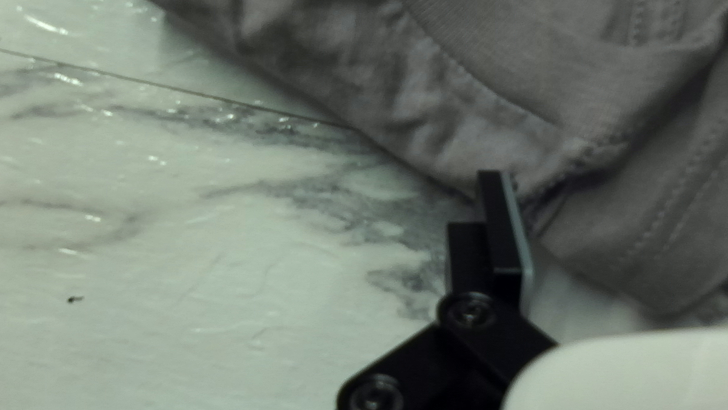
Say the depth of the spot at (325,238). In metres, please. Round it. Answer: The camera is separated from the spot at (325,238) by 0.18 metres.
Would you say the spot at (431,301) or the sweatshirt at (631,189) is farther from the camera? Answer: Of the spot at (431,301) and the sweatshirt at (631,189), the camera is farther from the spot at (431,301).
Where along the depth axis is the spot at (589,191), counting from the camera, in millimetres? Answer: Measured from the camera, the spot at (589,191) is 136 millimetres away.
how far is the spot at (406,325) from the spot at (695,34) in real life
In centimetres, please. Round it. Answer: The spot at (695,34) and the spot at (406,325) are 11 centimetres apart.
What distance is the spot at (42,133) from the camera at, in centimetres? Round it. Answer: Along the camera's viewing axis, the spot at (42,133) is 18 centimetres out.
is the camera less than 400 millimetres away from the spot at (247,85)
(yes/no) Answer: Yes.
